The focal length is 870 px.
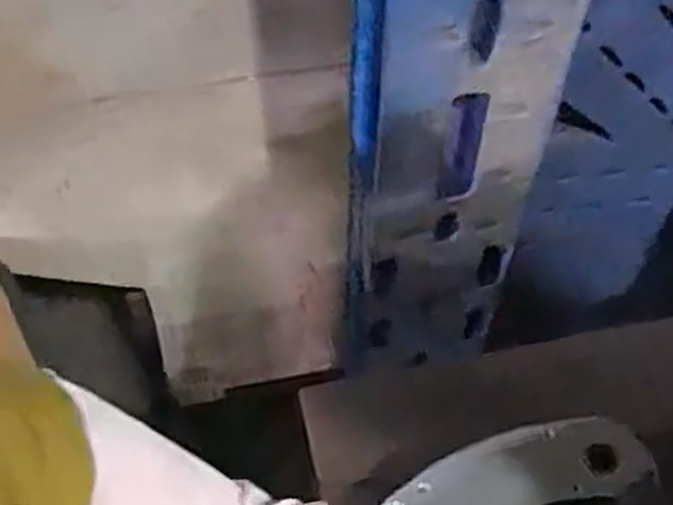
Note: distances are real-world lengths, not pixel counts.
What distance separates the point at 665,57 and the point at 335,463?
49.5cm

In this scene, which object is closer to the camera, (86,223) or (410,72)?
(410,72)

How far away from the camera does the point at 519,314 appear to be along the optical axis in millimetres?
1188

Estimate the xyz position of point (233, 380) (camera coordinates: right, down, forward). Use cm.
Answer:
(-16.3, 20.5, 137.0)

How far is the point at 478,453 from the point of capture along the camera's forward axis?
59.5 centimetres

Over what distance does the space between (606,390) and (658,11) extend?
34.9 centimetres

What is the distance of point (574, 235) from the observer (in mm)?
1078

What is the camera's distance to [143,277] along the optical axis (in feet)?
3.641

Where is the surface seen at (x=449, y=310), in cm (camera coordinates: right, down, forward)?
(12.1, 6.4, 93.3)

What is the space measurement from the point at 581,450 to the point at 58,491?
14.58 inches

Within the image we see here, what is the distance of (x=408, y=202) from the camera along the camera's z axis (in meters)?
0.791

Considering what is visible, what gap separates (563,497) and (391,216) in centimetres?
32.0

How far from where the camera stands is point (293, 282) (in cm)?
118.1

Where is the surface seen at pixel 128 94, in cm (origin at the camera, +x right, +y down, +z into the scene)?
(-20.1, -15.0, 86.0)

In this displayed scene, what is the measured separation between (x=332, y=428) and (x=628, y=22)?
1.481ft

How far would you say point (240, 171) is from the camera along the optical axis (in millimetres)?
967

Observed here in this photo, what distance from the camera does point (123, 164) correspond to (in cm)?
92.4

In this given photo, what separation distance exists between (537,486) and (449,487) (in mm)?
59

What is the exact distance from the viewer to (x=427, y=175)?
29.93 inches
